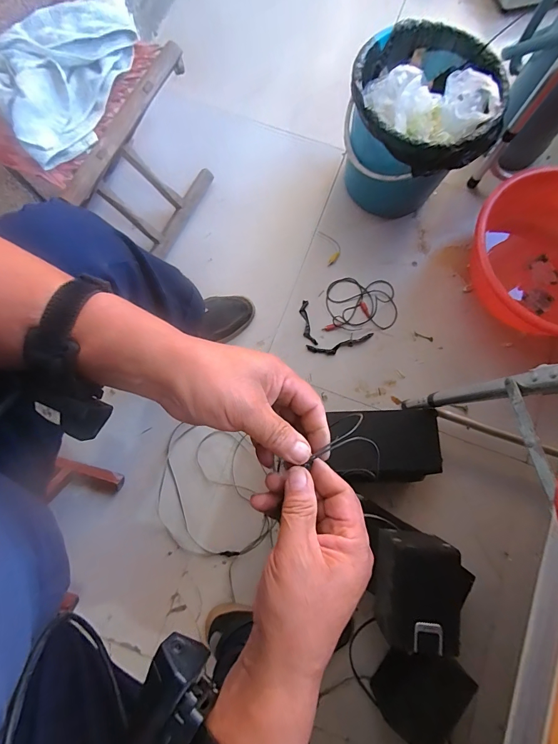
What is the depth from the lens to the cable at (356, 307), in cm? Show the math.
Opposite edges: (325, 305), (396, 305)
True span across the view ≈ 16.1 cm
Span in pixels = 396 - 325 = 71 px
Focal length ≈ 350 px
Distance from the camera = focal length × true span / span in pixels = 350 × 16.1 / 71 = 79.4 cm
